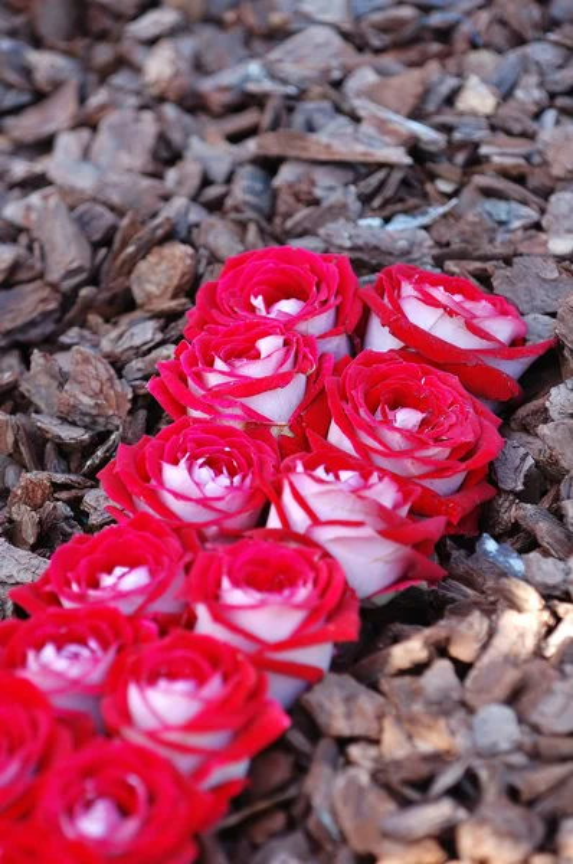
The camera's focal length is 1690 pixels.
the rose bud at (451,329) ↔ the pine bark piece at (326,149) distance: 0.20 m
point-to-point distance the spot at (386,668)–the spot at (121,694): 0.09 m
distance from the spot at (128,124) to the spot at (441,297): 0.30 m
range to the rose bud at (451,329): 0.62 m
